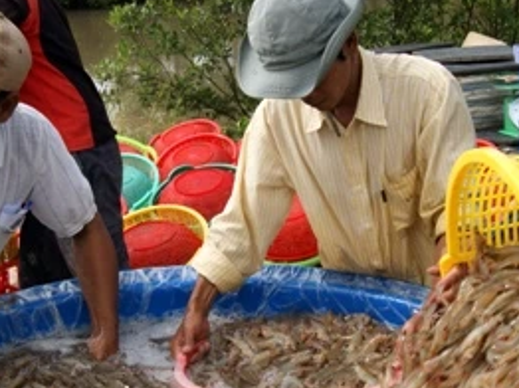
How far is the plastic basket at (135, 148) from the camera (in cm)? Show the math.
Opposite edges: (117, 142), (157, 154)
True size ≈ 32.3 cm
Apparent size = √((157 − 117)² + (154 − 142)²) = 42 px
Focal length ≈ 970 px
Distance = focal length × true size / apparent size = 970 × 32.3 / 42 = 746.0 cm
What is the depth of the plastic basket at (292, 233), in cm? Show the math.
Opposite edges: (294, 195), (294, 263)
True size ≈ 37.6 cm
Apparent size = 263 − 195 = 68 px
Distance = focal length × true size / apparent size = 970 × 37.6 / 68 = 536.4 cm
